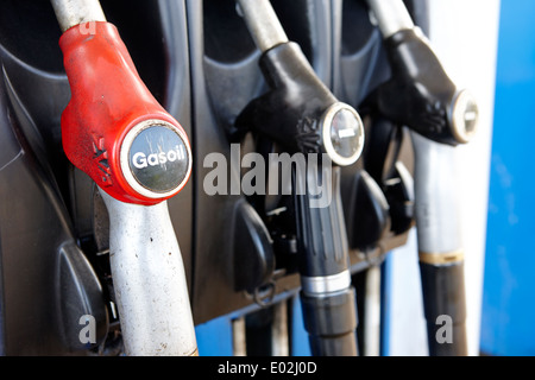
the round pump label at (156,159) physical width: 0.056 metres
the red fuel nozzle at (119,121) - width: 0.078 metres
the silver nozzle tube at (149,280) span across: 0.059 metres
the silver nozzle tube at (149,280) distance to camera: 0.638 metres
